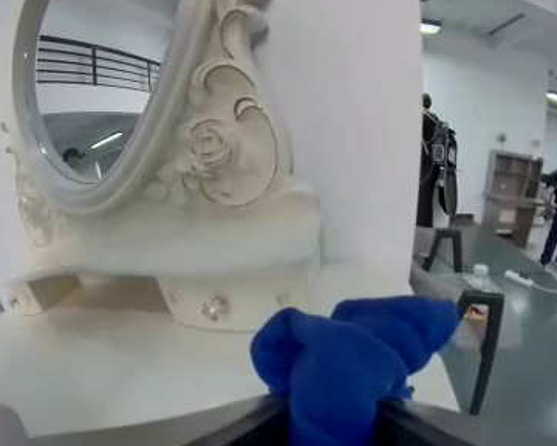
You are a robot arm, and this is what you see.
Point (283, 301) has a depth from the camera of 218 mm.
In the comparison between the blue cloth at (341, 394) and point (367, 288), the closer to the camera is the blue cloth at (341, 394).
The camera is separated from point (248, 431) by 57 mm.
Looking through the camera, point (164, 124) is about 311 mm away.
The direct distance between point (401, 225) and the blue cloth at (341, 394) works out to 307 mm.
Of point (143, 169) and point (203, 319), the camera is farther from point (143, 169).
